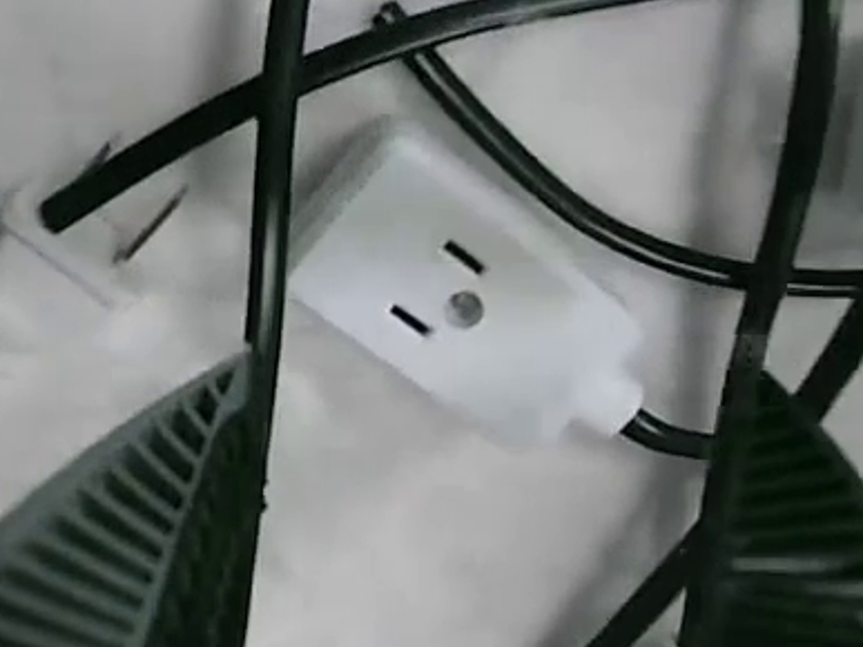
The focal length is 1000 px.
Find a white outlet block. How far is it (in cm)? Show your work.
Location: (420, 257)
Edge pixels: (320, 188), (634, 412)
Size in pixels = √((634 - 320)² + (412 - 188)²) = 386 px
True size ≈ 6.0 cm
Depth = focal length × true size / size in pixels = 1000 × 6.0 / 386 = 15.5 cm
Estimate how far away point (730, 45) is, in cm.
15.6
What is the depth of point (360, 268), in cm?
14.5
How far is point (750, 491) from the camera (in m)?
0.097
